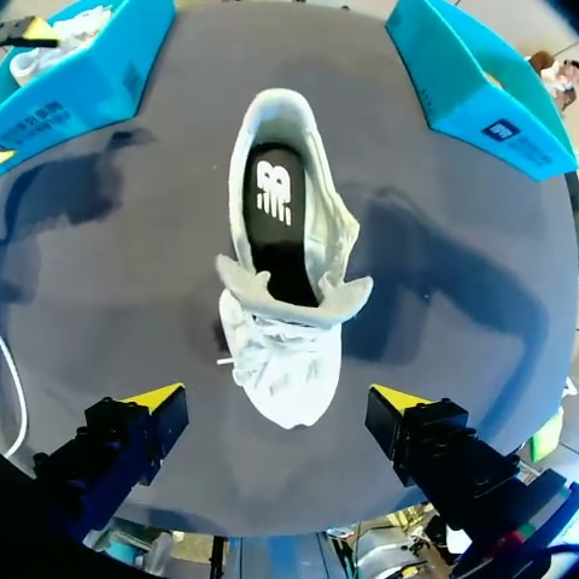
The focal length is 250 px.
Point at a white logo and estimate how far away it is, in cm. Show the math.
Location: (273, 175)
Edge pixels: (258, 193), (290, 193)
Size in pixels = 290 - 258 = 32 px
Physical size ≈ 2.8 cm
Depth = focal length × physical size / size in pixels = 250 × 2.8 / 32 = 21.9 cm
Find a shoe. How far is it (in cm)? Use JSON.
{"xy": [293, 258], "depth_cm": 22.5}
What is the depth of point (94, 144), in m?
0.228
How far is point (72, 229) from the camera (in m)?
0.234
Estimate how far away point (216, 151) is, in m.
0.245
